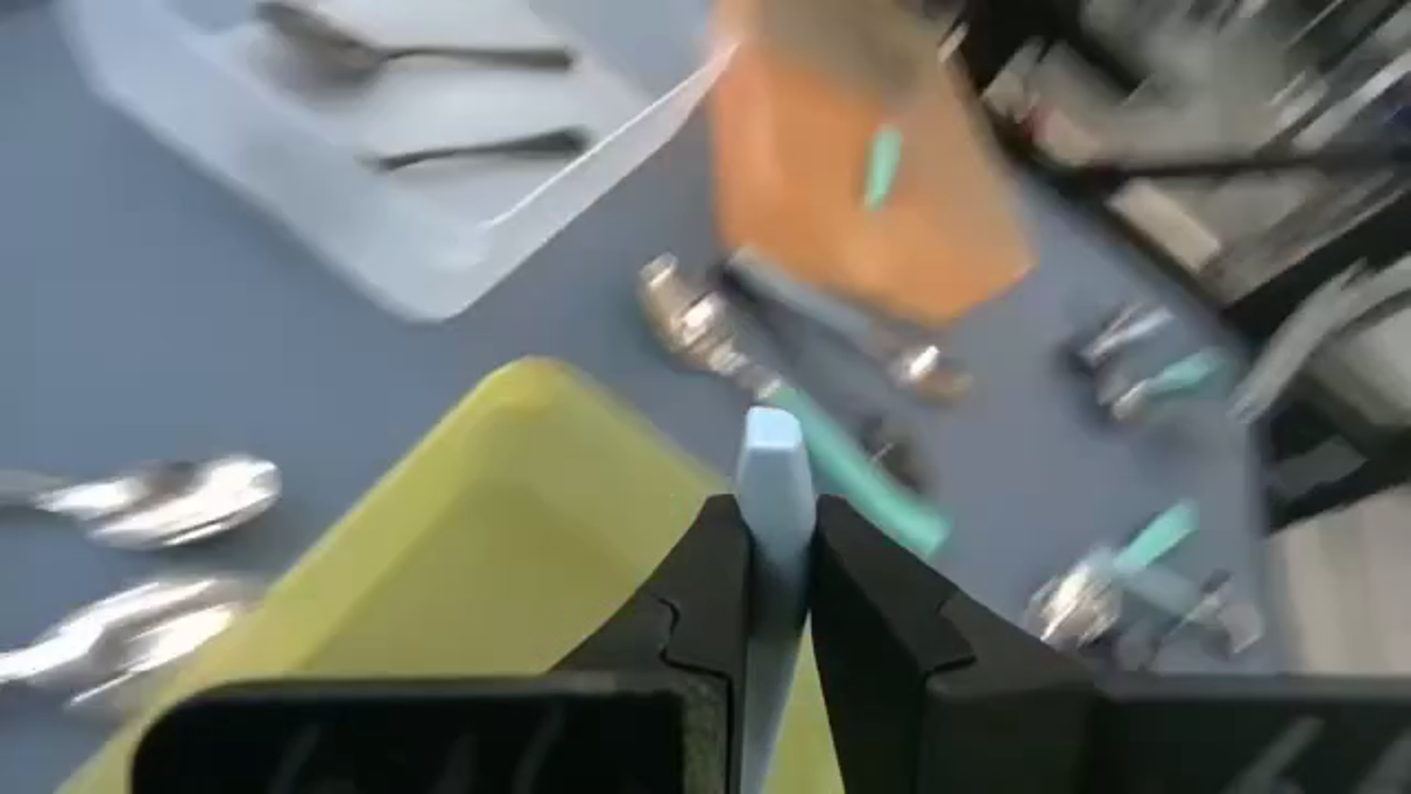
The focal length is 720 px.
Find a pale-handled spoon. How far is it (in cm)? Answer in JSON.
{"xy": [164, 506], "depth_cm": 20.8}
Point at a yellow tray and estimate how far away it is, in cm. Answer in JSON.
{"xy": [521, 521], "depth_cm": 26.1}
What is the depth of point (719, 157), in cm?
42.7
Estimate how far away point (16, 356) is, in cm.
21.9
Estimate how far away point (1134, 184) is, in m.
0.68
